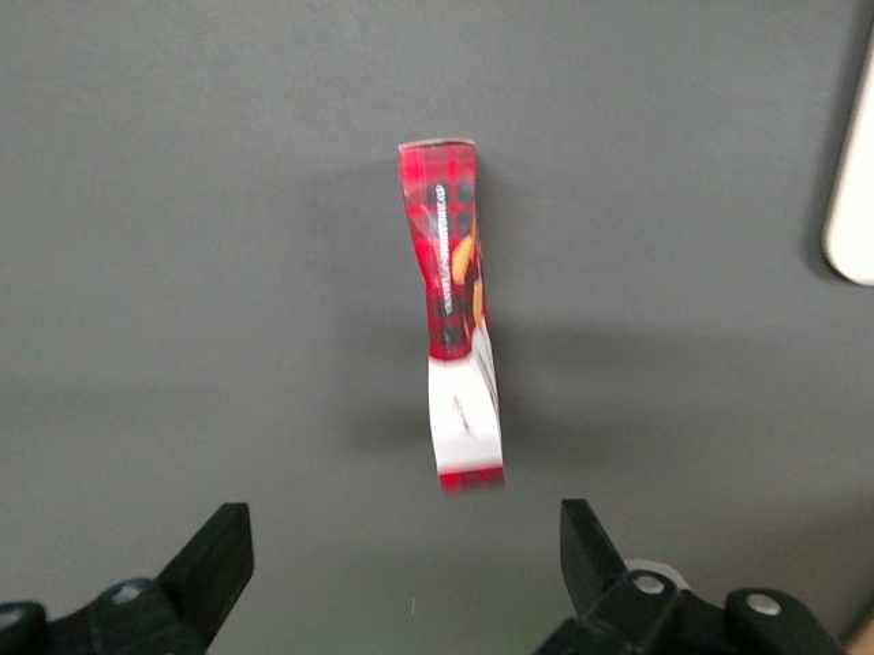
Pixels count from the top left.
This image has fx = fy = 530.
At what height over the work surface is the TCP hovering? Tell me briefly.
The fingertips are 24.9 centimeters off the work surface.
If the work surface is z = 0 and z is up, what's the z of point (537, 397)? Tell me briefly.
Measured up from the work surface, point (537, 397) is at 0.0 centimeters.
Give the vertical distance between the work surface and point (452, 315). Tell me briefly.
Measured up from the work surface, point (452, 315) is at 8.0 centimeters.
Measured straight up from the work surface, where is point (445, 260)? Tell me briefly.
Point (445, 260) is 8.1 centimeters above the work surface.
